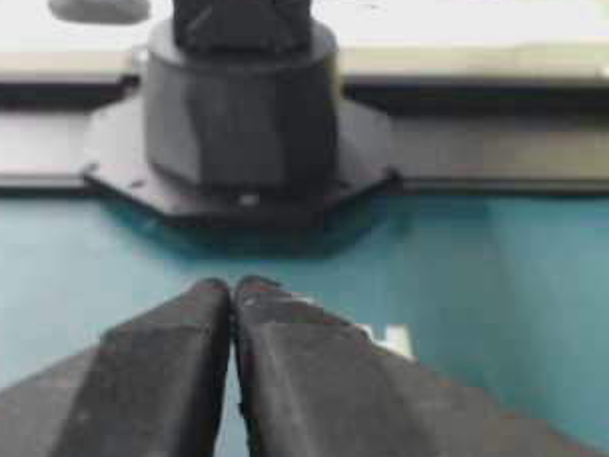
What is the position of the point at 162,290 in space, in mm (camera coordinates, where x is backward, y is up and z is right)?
(-755, -36, -83)

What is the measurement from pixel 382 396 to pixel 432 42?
1161mm

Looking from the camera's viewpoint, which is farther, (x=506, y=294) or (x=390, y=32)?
(x=390, y=32)

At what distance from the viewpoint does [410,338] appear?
2.356 ft

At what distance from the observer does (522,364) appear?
69.5 centimetres

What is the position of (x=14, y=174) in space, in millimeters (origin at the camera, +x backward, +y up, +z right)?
(-867, 36, -194)

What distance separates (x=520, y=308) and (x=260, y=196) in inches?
7.13

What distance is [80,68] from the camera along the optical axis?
1212 mm

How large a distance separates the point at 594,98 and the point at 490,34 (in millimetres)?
275

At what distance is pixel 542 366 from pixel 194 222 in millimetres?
237

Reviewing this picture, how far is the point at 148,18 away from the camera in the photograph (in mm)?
1280

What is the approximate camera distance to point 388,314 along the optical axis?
73.8 cm

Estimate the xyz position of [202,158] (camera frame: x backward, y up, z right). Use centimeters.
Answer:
(-82.3, 4.4, -6.5)

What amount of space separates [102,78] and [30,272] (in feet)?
0.913

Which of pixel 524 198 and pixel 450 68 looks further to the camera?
pixel 450 68

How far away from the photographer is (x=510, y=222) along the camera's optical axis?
84.0 cm

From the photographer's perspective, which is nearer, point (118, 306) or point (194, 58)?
point (118, 306)

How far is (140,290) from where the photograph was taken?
75.4cm

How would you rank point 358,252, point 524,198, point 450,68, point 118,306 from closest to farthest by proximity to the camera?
point 118,306, point 358,252, point 524,198, point 450,68

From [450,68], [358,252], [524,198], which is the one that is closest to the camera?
[358,252]

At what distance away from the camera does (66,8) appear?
1.275 meters

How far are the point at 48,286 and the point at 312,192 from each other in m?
0.180

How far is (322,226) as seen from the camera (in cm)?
82.7
